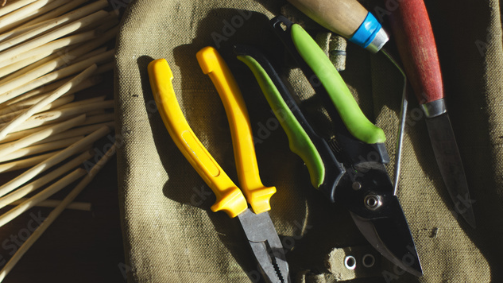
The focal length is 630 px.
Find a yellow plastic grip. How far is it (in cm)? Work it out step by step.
Pixel: (237, 129)
Edges: (210, 46), (264, 210)
Apparent span = sqrt((264 - 210)**2 + (210 - 46)**2) = 173 px
Actual span ~ 10.8 cm
Distance from the camera = focal length * actual span / apparent span = 630 * 10.8 / 173 = 39.3 cm
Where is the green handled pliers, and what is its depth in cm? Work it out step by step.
Pixel: (339, 153)
Edges: (272, 21), (415, 274)
Apparent span = sqrt((415 - 272)**2 + (274 - 21)**2) = 291 px
Actual span ~ 17.7 cm
Distance from the camera = focal length * actual span / apparent span = 630 * 17.7 / 291 = 38.3 cm
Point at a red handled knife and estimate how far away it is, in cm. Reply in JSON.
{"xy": [427, 80], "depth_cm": 39.0}
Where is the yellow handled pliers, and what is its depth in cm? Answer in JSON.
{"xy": [224, 185], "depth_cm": 38.8}
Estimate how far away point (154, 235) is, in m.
0.400
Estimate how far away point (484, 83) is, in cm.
39.2
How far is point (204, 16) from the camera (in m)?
0.420
